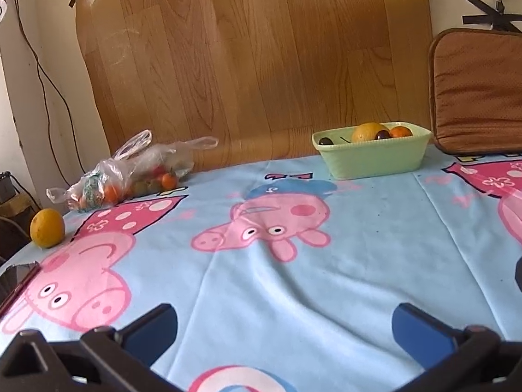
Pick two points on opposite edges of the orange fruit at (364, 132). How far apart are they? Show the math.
Real size ≈ 5.6 cm
Opposite edges: (352, 134), (387, 129)
Size in pixels = sqrt((387 - 352)^2 + (134 - 129)^2) = 35 px
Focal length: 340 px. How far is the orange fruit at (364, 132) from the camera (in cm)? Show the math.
Depth = focal length * real size / size in pixels = 340 * 5.6 / 35 = 54.4 cm
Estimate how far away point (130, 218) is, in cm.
50.7
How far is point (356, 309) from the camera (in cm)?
24.5
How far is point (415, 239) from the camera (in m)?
0.311
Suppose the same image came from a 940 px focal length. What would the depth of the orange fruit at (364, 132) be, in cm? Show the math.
Depth = focal length * real size / size in pixels = 940 * 5.6 / 35 = 150.4 cm
